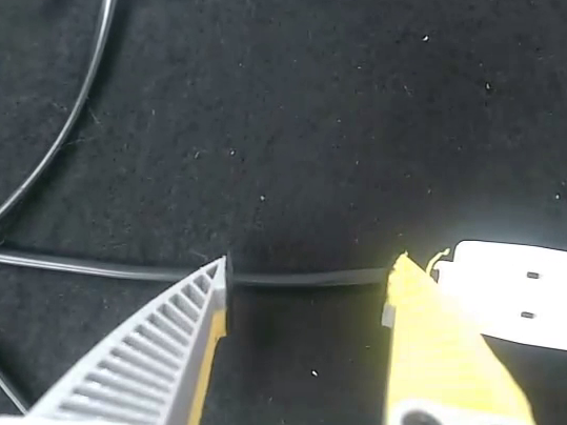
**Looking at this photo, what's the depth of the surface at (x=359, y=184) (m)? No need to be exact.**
0.16

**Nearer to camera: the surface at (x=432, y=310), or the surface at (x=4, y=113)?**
surface at (x=432, y=310)

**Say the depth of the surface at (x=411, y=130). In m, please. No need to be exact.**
0.16

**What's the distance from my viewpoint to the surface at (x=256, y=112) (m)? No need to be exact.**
0.15

